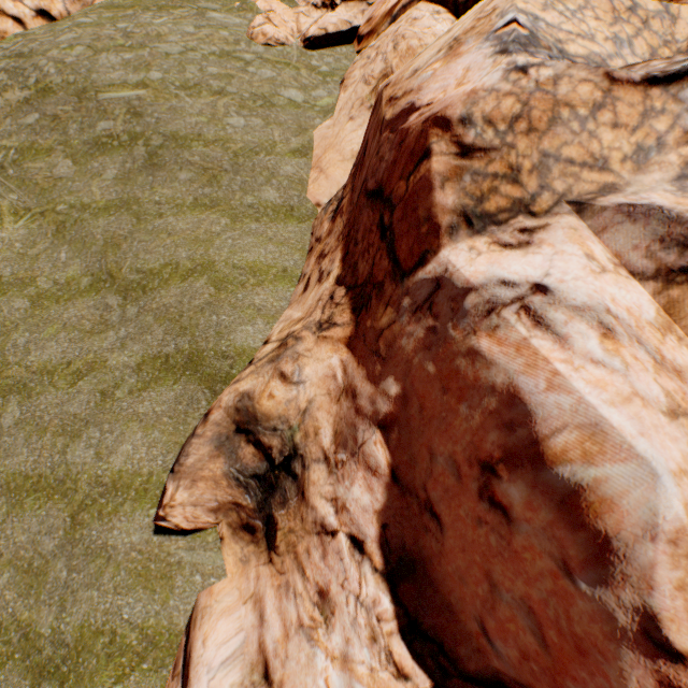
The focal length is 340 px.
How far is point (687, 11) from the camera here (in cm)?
541

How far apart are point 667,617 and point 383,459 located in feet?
11.0

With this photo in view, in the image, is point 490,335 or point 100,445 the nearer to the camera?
point 490,335

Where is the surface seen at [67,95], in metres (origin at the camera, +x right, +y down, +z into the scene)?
(-11.59, -10.42, 14.40)

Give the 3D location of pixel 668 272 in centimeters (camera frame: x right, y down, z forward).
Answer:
(298, -66, 317)

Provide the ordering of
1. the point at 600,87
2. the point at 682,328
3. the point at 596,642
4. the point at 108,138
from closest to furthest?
the point at 596,642
the point at 682,328
the point at 600,87
the point at 108,138

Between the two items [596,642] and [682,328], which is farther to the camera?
[682,328]

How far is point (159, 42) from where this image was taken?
16.0 meters

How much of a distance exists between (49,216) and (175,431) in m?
10.1

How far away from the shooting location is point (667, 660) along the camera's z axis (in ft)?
7.06

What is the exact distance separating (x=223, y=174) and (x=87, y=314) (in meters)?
6.66

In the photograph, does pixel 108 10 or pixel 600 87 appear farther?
pixel 108 10

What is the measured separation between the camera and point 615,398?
256cm

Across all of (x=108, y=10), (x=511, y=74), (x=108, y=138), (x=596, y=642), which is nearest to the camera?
(x=596, y=642)

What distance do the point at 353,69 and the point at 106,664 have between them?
20.6 metres

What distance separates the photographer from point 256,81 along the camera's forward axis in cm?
1512

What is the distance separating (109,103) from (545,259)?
1798 centimetres

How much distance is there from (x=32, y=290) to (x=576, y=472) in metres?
15.0

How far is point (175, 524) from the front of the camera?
7.52 meters

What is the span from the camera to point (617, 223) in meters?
3.50

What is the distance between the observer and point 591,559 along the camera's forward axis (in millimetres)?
2441

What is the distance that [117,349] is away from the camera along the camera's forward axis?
33.1 feet

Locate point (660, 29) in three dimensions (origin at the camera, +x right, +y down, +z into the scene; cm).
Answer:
(486, -483, 528)
